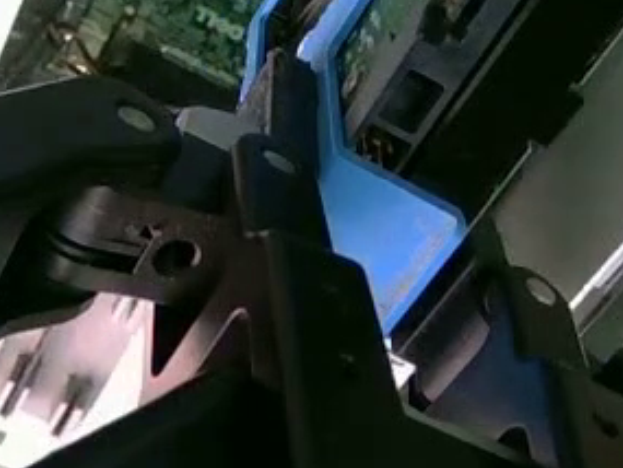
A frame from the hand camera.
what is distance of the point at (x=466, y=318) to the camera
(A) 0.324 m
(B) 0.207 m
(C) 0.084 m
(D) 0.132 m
D

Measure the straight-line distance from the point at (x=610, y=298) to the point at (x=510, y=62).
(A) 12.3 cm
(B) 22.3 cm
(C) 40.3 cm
B

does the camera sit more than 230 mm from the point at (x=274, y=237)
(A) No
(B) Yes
A

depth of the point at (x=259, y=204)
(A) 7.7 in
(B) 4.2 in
B

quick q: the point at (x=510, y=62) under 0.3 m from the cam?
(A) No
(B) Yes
B

